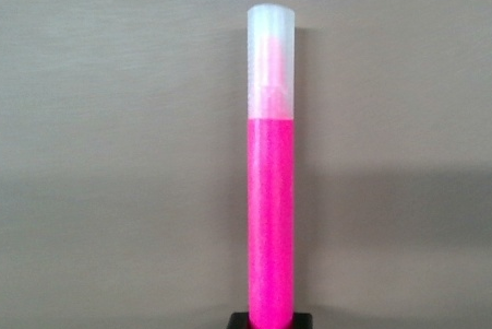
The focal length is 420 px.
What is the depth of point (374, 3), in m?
0.150
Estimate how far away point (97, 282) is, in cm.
17.1
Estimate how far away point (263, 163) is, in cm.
13.8
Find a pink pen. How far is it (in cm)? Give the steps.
Location: (271, 21)
Opposite edges: (248, 201), (292, 201)
Size in pixels = 292 - 248 = 44 px
True size ≈ 1.5 cm
Depth = focal length · true size / size in pixels = 420 · 1.5 / 44 = 14.3 cm
